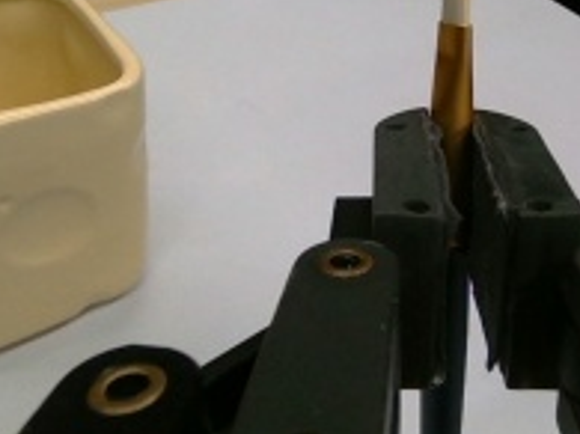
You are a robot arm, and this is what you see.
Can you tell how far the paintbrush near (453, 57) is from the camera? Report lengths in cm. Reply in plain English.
Approximately 10.2 centimeters.

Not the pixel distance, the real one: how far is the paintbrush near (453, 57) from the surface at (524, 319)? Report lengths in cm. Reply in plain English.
I'd say 4.5 centimeters.

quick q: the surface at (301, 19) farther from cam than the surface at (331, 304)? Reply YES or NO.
YES

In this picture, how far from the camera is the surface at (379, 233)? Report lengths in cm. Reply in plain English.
That's 8.2 centimeters.

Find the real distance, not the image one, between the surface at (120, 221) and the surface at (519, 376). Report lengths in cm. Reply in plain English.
roughly 19.2 centimeters

